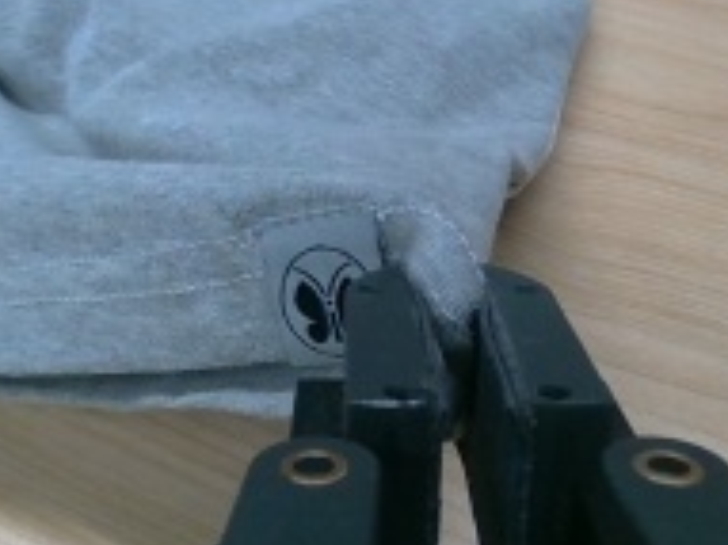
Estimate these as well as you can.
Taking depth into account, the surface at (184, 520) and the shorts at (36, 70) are 15.1 cm apart.
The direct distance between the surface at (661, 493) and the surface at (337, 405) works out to 3.5 cm.
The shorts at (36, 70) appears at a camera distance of 25.4 cm.
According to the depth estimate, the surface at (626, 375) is 19.7 cm from the camera.
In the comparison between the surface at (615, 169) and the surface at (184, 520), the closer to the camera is the surface at (184, 520).
